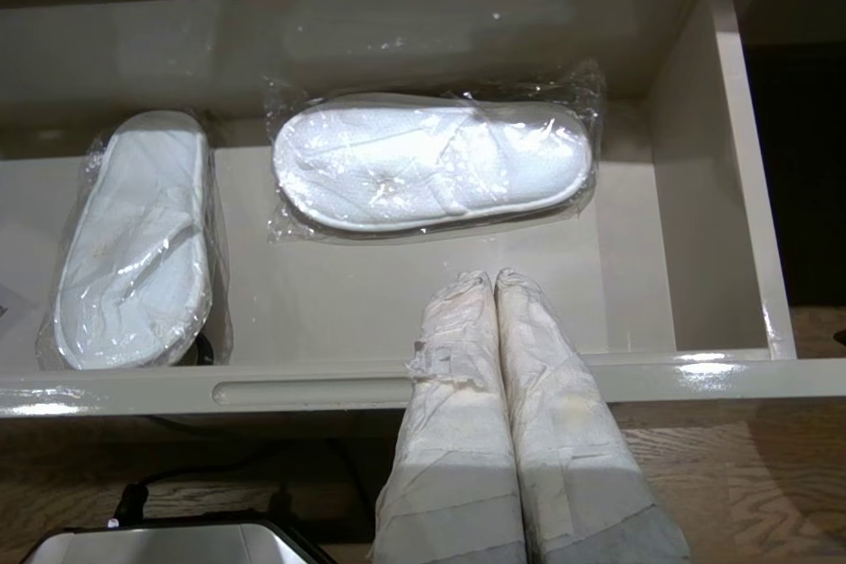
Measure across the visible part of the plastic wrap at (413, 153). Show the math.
True size ≈ 28.9 cm
Edge pixels: (272, 162), (598, 143)
Size in pixels = √((598 - 272)² + (162 - 143)²) = 327 px
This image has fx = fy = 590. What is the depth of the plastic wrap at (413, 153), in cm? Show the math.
Distance = focal length · true size / size in pixels = 590 · 28.9 / 327 = 52.1 cm
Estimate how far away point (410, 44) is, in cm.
46.8
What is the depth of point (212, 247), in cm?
51.8
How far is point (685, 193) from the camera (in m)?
0.467
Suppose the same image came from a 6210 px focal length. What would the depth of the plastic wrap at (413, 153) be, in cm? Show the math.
Distance = focal length · true size / size in pixels = 6210 · 28.9 / 327 = 548.8 cm
